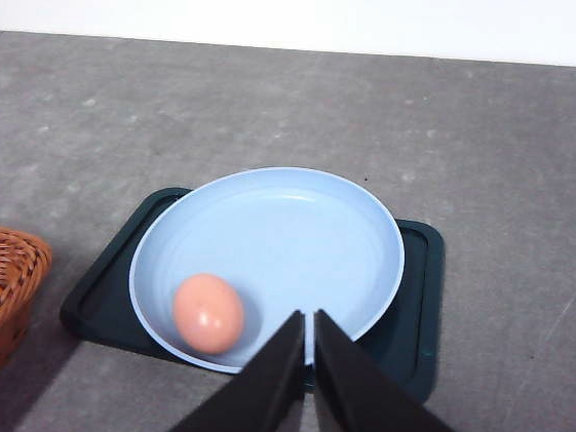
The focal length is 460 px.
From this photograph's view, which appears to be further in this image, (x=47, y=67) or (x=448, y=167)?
(x=47, y=67)

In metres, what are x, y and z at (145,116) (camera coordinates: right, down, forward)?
(-0.171, -0.120, 0.567)

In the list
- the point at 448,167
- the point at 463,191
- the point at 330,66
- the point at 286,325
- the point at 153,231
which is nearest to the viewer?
the point at 286,325

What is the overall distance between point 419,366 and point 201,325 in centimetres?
13.9

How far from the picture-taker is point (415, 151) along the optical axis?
18.81 inches

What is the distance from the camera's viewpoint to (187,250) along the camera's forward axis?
1.232ft

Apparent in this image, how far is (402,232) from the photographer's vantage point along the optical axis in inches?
15.21

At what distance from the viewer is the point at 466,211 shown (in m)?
0.405

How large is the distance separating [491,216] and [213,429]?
14.96 inches

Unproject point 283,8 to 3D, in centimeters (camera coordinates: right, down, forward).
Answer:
(-0.6, -29.3, 65.7)

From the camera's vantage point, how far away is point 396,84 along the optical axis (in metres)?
0.589

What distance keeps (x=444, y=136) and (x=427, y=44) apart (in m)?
0.205

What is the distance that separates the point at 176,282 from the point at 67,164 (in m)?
0.234

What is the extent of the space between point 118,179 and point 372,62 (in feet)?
1.238

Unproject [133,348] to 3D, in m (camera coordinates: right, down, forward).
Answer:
(-0.104, 0.090, 0.322)

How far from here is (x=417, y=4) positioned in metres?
0.602

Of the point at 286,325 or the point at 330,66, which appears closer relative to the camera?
the point at 286,325

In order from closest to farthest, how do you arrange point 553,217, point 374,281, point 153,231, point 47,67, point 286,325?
point 286,325 → point 374,281 → point 153,231 → point 553,217 → point 47,67

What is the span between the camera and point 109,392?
30.4 cm

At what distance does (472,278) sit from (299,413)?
0.933 ft

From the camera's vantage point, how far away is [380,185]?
441mm

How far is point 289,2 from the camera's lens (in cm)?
64.9

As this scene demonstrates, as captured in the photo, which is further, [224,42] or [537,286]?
[224,42]
